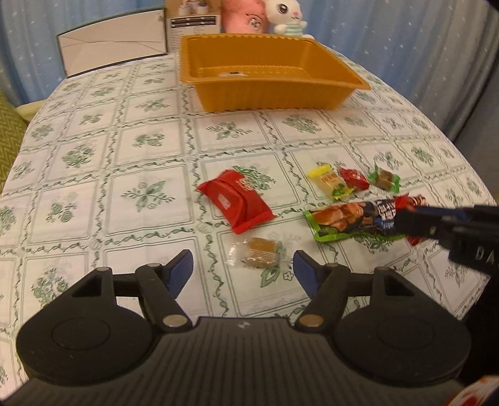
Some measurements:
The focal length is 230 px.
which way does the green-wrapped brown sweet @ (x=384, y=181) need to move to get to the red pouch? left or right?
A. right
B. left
B. left
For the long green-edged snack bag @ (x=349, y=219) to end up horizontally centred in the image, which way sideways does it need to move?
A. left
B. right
A. left
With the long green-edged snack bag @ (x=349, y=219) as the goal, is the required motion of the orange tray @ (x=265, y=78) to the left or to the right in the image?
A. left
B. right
B. right
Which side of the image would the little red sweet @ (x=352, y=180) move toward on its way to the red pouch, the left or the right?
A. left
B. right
A. left
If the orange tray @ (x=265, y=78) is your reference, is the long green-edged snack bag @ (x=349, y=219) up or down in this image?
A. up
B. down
B. down
